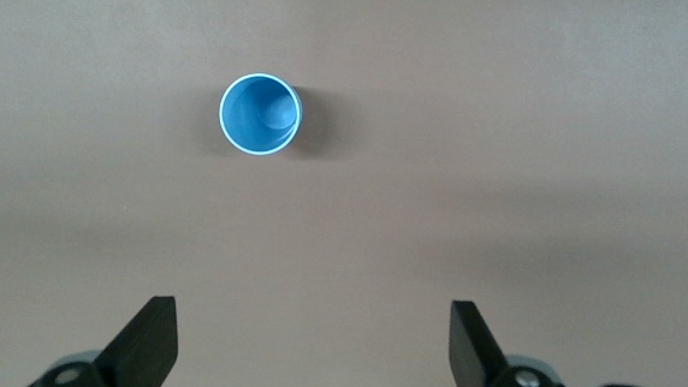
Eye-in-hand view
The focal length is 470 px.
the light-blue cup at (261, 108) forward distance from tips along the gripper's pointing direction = 39.9cm
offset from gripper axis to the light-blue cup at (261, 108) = 8.8cm left, then 5.1cm up
